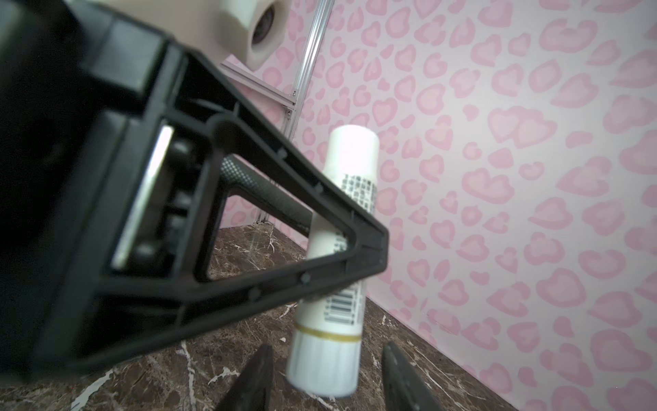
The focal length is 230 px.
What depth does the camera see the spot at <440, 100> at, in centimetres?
about 57.6 centimetres
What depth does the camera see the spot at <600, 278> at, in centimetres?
about 43.1 centimetres
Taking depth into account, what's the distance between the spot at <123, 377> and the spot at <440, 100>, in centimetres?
about 75.0 centimetres
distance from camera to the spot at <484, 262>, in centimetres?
about 52.6 centimetres
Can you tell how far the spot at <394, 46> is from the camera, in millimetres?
about 633 millimetres
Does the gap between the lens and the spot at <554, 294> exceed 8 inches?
yes
